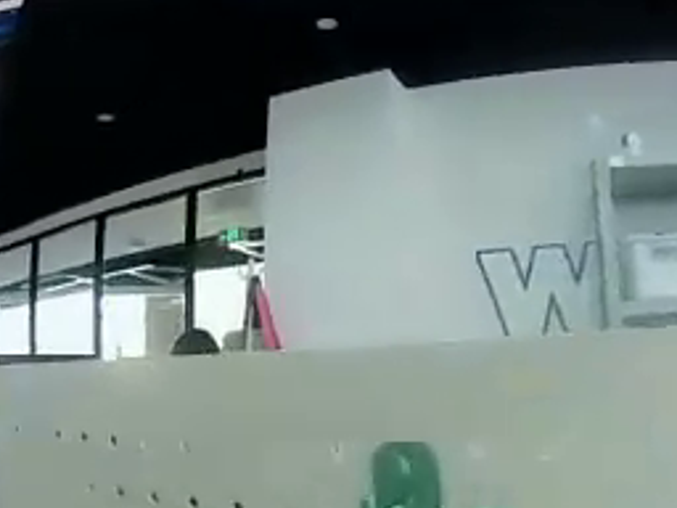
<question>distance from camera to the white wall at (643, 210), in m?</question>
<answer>Approximately 2.304 m.</answer>
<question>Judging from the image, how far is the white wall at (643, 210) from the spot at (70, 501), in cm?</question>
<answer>Approximately 258.0 cm.</answer>
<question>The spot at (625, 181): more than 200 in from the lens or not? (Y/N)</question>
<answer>N.</answer>
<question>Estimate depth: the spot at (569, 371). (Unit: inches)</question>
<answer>Approximately 6.6 in.</answer>
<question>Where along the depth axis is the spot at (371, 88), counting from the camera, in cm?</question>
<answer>Approximately 294.8 cm.</answer>
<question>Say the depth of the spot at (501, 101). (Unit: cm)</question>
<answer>Approximately 278.3 cm.</answer>
